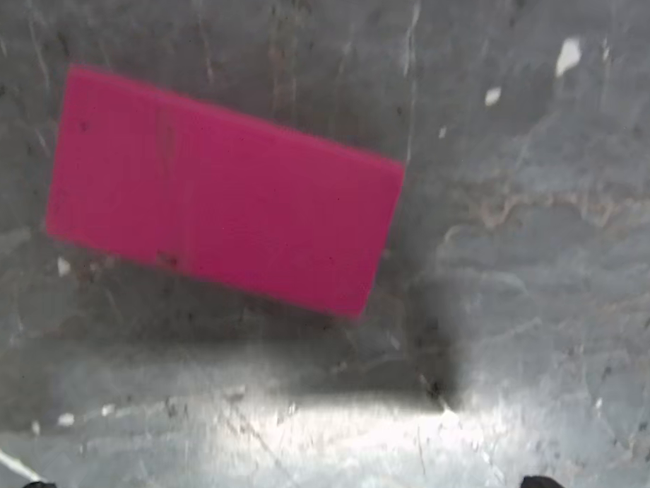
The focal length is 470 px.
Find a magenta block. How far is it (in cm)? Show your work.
Pixel: (225, 189)
Opposite edges: (56, 148), (385, 242)
Apparent span = √((385 - 56)² + (242 - 148)²) = 342 px
Actual span ≈ 6.6 cm
Distance = focal length × actual span / apparent span = 470 × 6.6 / 342 = 9.1 cm
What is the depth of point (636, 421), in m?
0.111
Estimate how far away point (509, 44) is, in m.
0.091
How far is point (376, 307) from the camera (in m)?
0.102
